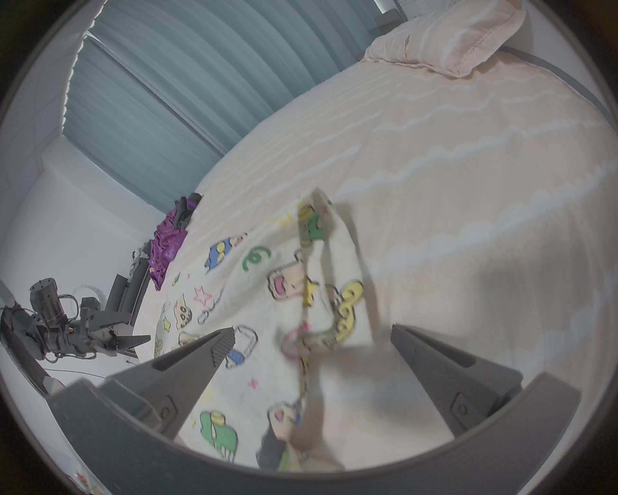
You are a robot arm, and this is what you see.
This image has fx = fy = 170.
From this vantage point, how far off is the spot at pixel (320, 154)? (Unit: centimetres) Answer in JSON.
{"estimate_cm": 22.0}
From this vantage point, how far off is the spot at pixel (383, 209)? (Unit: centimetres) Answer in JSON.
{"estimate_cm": 11.8}
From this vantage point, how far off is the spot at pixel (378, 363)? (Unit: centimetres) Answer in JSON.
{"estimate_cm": 7.3}
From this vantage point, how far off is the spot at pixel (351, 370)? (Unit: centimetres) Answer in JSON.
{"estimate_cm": 7.8}
